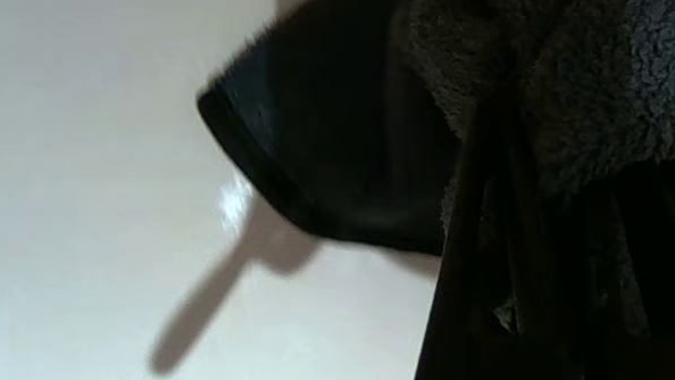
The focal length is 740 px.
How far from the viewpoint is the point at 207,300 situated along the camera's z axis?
24.8 cm

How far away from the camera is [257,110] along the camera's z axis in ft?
0.73

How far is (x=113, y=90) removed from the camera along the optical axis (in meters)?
0.23

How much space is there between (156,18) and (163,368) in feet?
0.36

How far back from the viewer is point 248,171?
22.8 cm

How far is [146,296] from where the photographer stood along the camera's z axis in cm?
24.7

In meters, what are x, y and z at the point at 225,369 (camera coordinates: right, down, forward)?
(-0.034, 0.057, 0.252)

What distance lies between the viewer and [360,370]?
0.830 ft

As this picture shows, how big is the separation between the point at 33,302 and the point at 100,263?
0.89 inches

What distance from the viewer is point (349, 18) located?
0.677ft

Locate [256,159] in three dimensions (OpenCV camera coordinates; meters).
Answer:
(-0.023, -0.009, 0.226)

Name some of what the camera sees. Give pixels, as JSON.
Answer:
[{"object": "towel", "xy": [617, 9]}]

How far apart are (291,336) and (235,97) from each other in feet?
0.27

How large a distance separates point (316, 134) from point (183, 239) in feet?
0.19

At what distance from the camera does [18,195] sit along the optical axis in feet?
0.78
